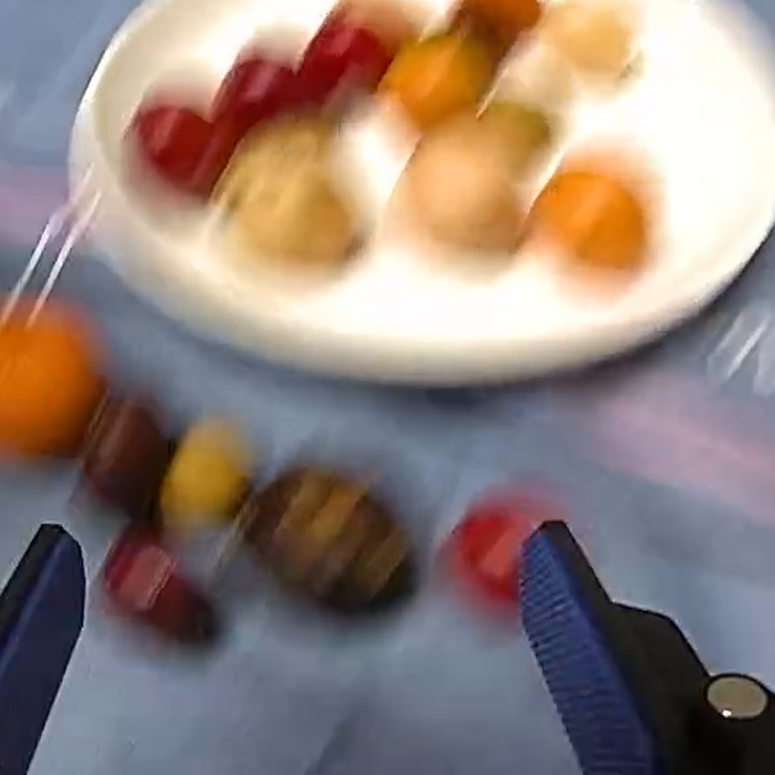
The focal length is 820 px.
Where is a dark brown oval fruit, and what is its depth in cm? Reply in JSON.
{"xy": [331, 538], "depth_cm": 19.0}
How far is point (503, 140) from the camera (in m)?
0.261
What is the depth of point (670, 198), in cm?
25.7
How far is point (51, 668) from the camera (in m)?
0.097
